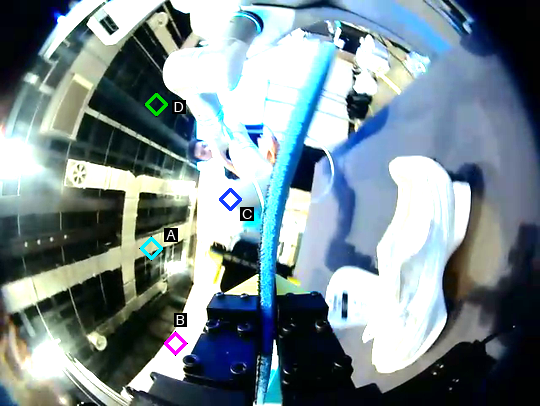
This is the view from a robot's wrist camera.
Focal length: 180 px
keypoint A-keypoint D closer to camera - keypoint D
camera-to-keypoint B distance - 5 feet
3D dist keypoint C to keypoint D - 17 feet
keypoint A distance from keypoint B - 12 feet
